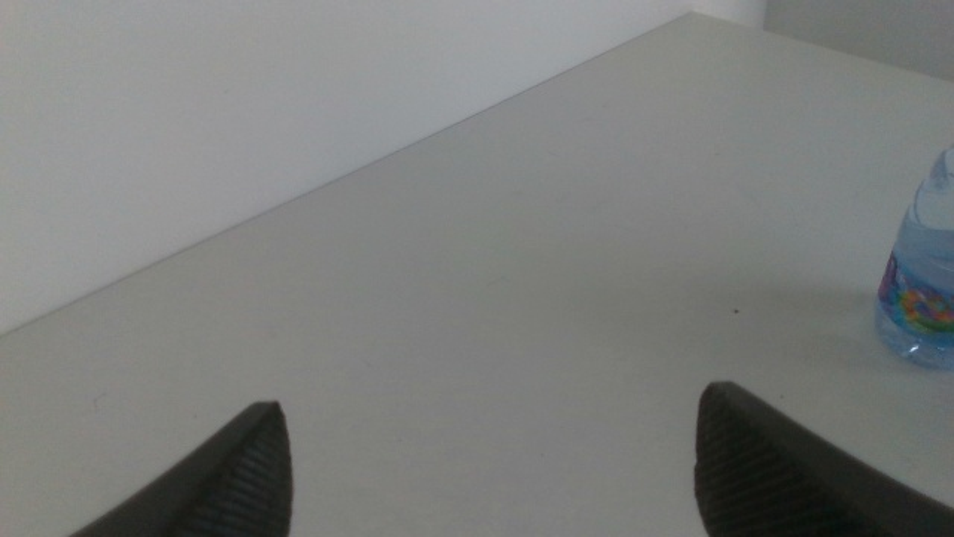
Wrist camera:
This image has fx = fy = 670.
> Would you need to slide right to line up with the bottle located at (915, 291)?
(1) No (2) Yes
(2) Yes
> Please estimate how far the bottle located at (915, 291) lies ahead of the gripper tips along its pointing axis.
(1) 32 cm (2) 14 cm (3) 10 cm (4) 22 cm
(4) 22 cm
